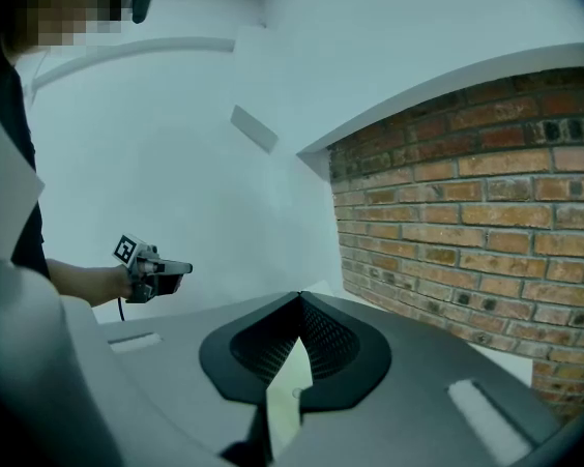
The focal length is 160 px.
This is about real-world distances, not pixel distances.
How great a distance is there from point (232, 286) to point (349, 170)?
70.4cm

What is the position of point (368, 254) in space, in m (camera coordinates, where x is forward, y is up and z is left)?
(0.567, -0.085, -0.294)

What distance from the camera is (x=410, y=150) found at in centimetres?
32.9

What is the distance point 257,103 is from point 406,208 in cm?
66.3

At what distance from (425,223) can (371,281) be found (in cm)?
32.3

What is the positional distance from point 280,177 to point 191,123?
1.575ft

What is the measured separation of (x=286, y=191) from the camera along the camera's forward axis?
0.61 m

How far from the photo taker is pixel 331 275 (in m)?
0.73

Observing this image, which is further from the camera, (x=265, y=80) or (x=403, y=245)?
(x=265, y=80)

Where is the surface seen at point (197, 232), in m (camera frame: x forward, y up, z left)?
(0.608, -0.002, 0.397)

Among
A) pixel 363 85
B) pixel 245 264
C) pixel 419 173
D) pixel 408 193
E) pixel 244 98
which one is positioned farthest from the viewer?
pixel 245 264

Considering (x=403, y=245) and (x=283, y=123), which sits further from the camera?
(x=283, y=123)

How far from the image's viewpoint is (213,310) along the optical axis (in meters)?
0.63

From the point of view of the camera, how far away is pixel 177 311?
0.59 meters

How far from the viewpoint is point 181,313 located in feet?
1.95

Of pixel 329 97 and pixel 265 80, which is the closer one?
pixel 329 97

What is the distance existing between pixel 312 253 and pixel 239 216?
13.85 inches

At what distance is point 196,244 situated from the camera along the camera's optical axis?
2.007ft

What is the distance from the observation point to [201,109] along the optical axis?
533 mm

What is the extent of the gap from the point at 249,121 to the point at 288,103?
18.6 cm

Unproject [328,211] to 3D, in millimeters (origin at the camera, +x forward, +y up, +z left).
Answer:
(678, 96, -164)

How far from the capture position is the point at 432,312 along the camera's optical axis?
0.37m

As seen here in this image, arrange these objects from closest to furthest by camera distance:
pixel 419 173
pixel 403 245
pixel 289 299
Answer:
pixel 289 299 → pixel 419 173 → pixel 403 245
